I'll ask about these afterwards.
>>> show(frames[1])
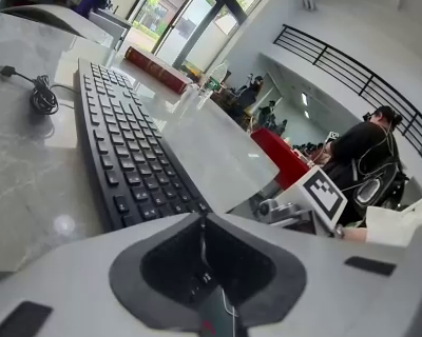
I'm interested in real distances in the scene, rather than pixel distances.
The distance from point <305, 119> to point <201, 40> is 5.12 meters.
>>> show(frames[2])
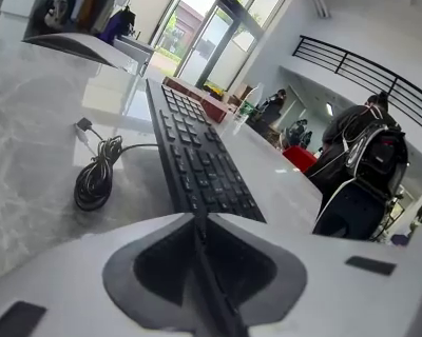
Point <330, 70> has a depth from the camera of 3.38 meters.
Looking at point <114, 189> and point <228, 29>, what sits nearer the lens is point <114, 189>.
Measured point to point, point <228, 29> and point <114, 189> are 4.37 meters apart.
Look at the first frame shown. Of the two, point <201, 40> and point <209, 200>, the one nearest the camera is point <209, 200>.
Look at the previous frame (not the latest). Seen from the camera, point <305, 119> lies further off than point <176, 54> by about 2.79 meters.
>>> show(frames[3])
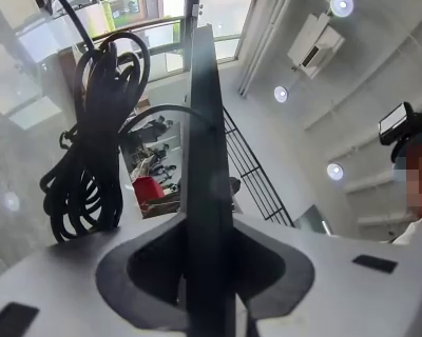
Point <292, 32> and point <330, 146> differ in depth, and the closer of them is point <292, 32>.
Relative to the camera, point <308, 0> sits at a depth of 2.55 meters.
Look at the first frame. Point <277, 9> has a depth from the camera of 3.14 meters.
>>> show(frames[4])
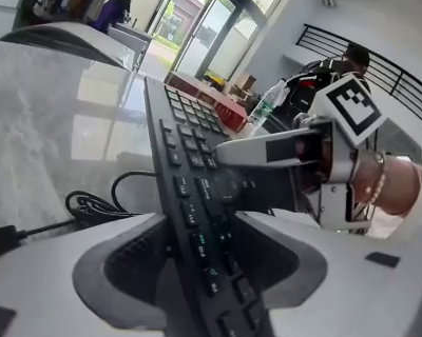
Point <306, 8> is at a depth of 2.92 meters.
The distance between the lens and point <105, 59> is 1.07 meters.
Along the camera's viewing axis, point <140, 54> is 1.82 meters out.
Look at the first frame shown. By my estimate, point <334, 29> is 2.98 meters from the camera.
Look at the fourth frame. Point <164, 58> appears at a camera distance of 2.72 meters.
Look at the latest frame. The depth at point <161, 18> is 2.08 meters.
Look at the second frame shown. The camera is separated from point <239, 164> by 0.38 meters.
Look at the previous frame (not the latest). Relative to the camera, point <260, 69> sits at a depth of 4.93 meters.
